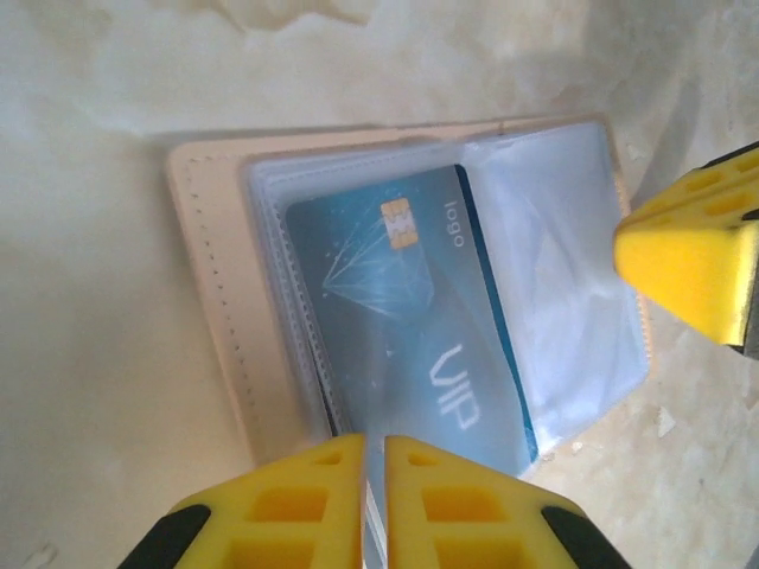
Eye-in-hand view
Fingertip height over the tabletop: 1.8 centimetres
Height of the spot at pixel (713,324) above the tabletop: 4.8 centimetres
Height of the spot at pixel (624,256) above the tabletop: 2.6 centimetres
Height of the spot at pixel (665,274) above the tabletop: 3.8 centimetres
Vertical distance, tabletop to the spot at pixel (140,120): 0.0 centimetres
